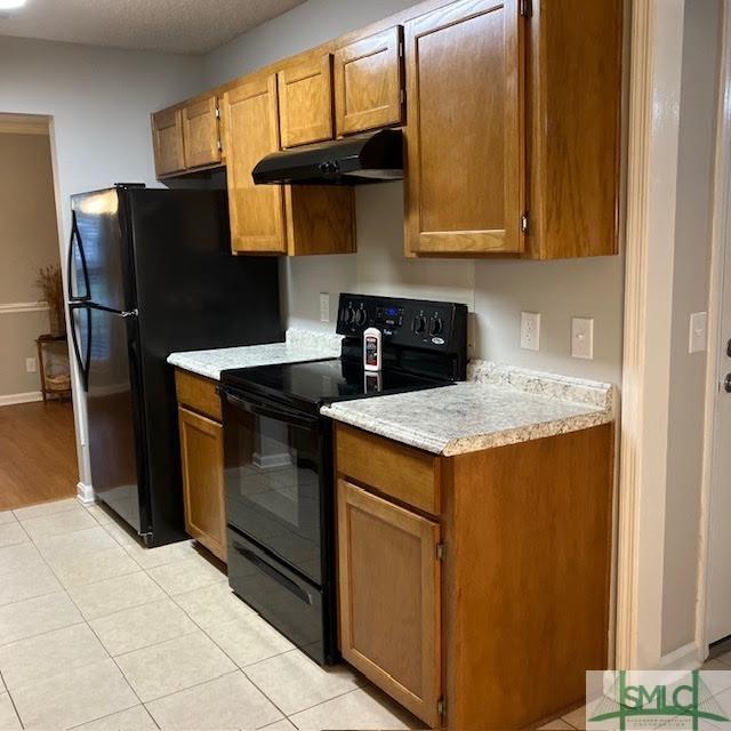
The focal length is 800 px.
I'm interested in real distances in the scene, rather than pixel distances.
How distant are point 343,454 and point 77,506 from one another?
242cm

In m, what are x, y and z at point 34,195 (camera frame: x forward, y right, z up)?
(6.91, -2.87, 1.47)

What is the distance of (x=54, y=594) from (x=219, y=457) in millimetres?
855

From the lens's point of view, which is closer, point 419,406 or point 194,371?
point 419,406

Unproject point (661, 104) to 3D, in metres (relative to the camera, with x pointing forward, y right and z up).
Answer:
(2.12, 0.79, 0.69)

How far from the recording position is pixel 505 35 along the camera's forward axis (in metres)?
2.05

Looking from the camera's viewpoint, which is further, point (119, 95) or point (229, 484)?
point (119, 95)

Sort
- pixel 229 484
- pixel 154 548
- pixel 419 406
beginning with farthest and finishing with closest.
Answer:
pixel 154 548 > pixel 229 484 > pixel 419 406

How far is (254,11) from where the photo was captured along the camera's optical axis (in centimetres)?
355

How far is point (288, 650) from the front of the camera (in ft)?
8.93

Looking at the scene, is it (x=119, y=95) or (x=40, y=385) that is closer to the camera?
(x=119, y=95)

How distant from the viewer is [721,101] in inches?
90.2

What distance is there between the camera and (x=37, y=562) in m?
3.51

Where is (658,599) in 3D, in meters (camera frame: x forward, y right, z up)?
(2.38, 0.88, -0.70)

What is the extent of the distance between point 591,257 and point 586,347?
0.27 metres

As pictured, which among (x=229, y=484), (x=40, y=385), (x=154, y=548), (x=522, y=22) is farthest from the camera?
(x=40, y=385)

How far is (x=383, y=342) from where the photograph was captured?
301 cm

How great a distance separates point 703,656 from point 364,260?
1883mm

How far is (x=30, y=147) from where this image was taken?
22.5ft

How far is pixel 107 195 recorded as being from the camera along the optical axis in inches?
138

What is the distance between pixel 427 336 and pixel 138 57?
2.47 metres

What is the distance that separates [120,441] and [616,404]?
2.42 metres

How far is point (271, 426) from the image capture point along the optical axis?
2.71 m
